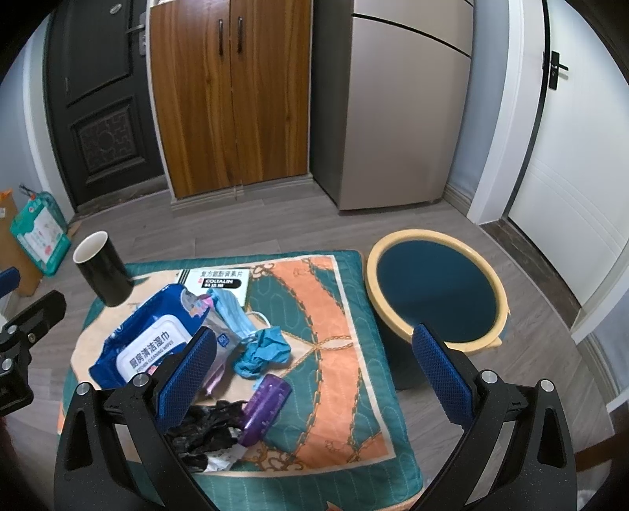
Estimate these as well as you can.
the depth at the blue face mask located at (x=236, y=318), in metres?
Close to 0.294 m.

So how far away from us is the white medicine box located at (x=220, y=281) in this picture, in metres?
I'd say 0.353 m.

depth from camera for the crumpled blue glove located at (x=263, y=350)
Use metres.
Roughly 0.250 m from the viewpoint.

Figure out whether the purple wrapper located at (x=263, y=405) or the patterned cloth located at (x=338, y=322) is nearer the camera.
Pretty sure it's the purple wrapper.

